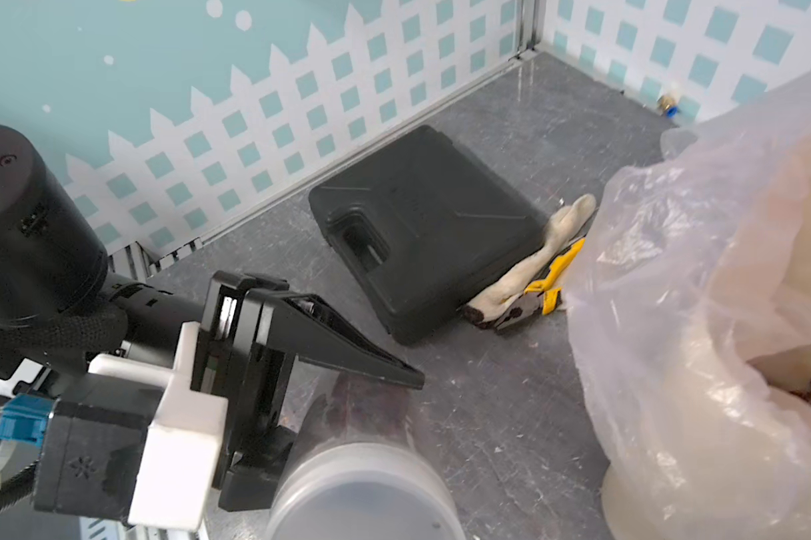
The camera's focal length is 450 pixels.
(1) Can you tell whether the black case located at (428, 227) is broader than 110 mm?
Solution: yes
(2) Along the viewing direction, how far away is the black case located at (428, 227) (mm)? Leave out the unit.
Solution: 493
